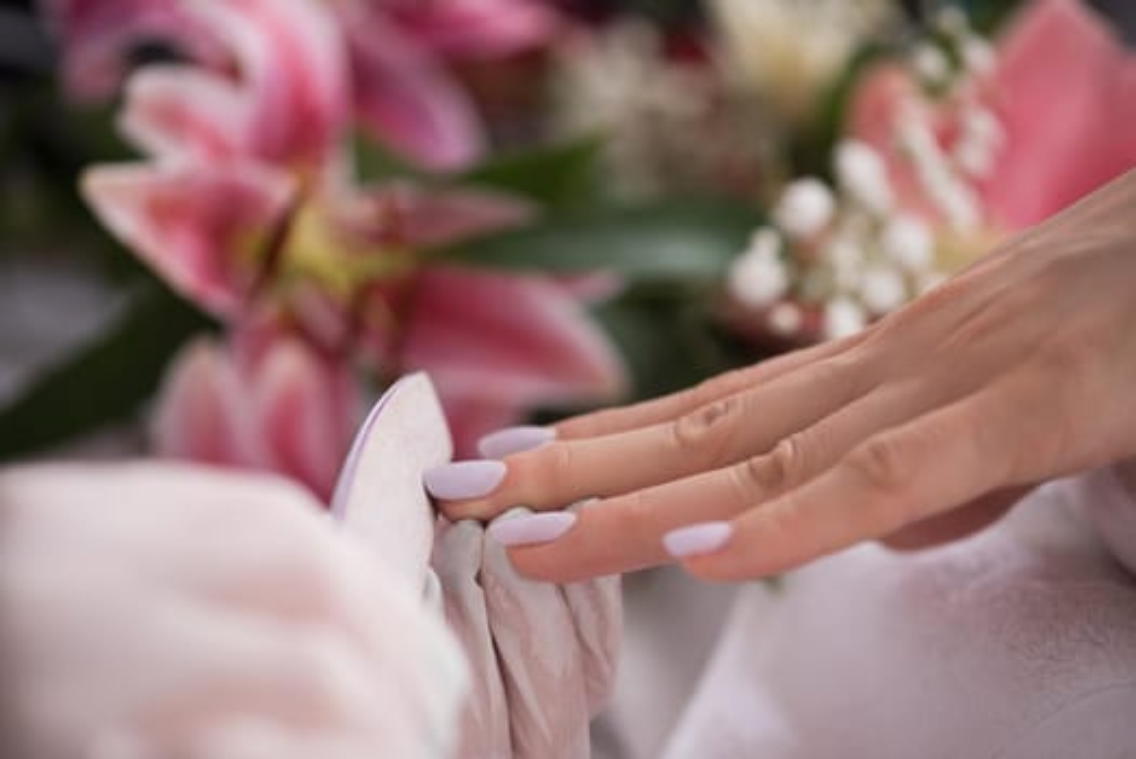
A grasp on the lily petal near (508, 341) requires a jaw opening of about 4 cm.
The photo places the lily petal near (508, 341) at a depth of 88 cm.
